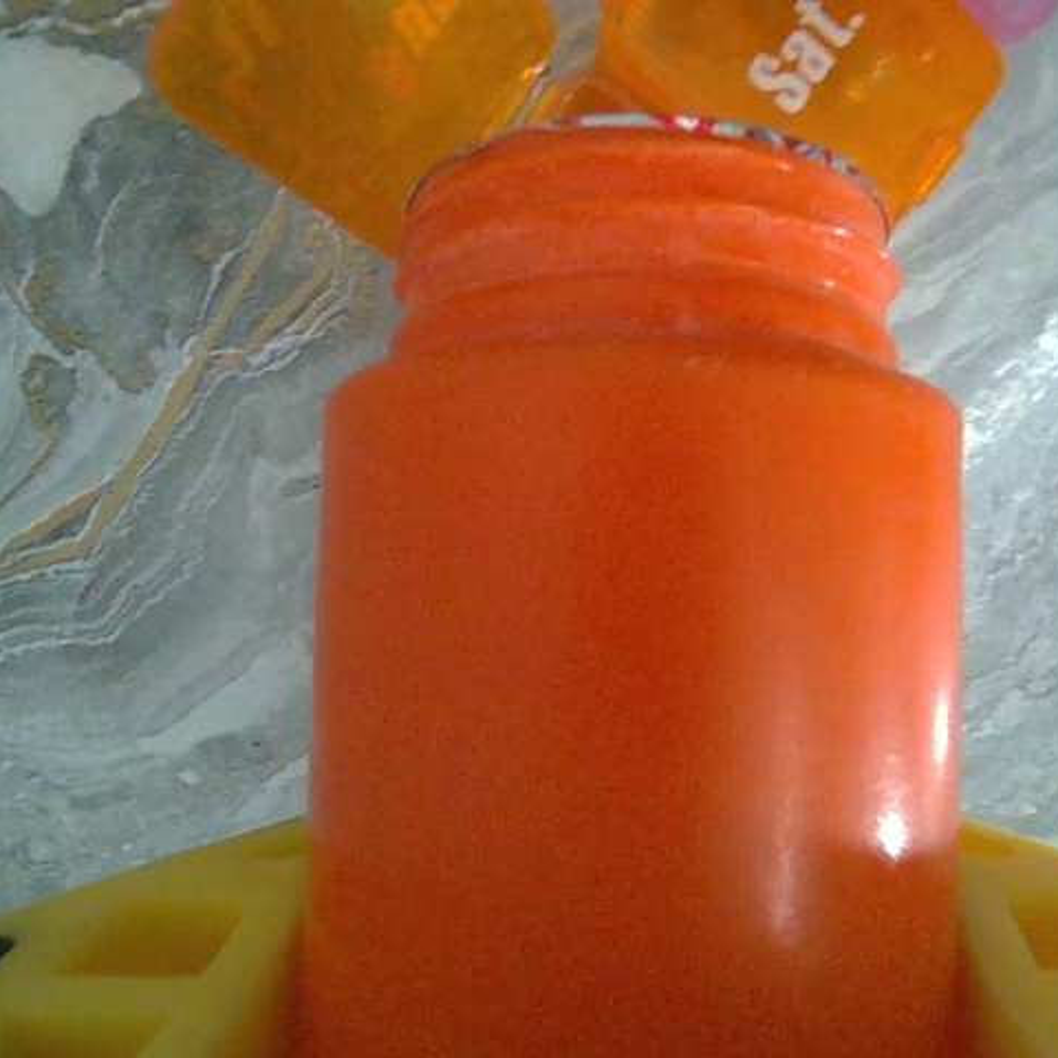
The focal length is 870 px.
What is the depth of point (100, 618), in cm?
11.8
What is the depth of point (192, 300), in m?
0.11
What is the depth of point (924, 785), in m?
0.06
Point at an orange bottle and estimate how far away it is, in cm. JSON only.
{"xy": [635, 759], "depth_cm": 5.5}
